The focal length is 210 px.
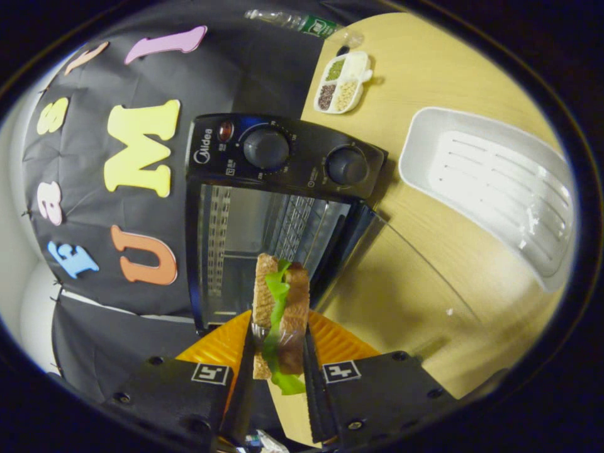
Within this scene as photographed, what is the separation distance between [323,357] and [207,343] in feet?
0.195

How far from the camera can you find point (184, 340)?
734mm

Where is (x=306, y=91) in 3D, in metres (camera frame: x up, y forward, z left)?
(0.447, 0.469, -0.032)

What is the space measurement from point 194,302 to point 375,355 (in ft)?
0.812

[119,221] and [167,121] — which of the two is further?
[119,221]

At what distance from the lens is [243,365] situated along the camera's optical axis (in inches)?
2.63

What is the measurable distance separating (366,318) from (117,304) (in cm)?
124.6

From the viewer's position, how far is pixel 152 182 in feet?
1.642

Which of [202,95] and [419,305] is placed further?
[202,95]

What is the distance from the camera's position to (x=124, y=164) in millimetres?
433

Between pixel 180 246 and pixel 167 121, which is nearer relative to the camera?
pixel 167 121

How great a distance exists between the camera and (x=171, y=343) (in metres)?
0.683

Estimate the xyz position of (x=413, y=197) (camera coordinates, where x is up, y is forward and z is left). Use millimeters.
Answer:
(30, 168, -106)

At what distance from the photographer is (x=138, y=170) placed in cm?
46.1

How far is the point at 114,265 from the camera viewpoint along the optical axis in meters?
0.586

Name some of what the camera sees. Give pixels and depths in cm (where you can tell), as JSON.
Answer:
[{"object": "black electric oven", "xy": [271, 207]}, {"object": "sandwich", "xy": [280, 302], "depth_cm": 10.9}]

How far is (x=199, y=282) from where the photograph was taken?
214 mm

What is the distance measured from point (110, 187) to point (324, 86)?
736 millimetres
